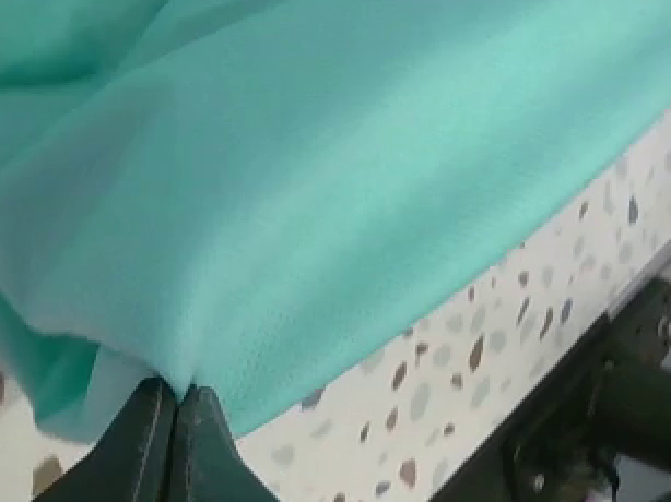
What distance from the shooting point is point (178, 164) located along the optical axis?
0.161m

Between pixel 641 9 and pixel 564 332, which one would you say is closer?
pixel 641 9

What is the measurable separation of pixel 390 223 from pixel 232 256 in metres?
0.038

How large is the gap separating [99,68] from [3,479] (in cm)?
13.5

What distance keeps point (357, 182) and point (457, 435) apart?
340 mm

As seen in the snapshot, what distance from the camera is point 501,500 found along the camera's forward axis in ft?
1.747

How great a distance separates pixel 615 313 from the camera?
0.598m

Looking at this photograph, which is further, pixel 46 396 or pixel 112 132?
pixel 46 396

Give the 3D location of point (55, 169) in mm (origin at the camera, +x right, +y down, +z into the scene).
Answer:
(-61, -18, 180)

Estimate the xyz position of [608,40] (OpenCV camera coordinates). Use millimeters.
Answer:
(63, -49, 209)

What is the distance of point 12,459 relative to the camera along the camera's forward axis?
26.5 centimetres

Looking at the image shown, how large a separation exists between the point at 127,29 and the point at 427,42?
0.108 metres

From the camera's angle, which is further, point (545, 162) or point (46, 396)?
point (46, 396)

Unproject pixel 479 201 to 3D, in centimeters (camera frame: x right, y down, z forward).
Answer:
(3.0, -1.0, 18.8)

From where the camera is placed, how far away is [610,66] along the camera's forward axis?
211mm

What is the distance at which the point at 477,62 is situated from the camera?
7.19 inches

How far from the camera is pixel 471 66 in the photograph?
0.596 ft

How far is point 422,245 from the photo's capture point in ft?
0.585

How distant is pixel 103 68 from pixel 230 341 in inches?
5.02

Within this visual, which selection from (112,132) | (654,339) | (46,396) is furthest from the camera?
(654,339)

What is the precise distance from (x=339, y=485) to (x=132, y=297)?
0.287 meters

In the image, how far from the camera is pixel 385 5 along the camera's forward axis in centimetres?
18.8

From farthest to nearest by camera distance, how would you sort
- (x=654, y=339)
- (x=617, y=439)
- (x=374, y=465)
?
(x=654, y=339)
(x=617, y=439)
(x=374, y=465)
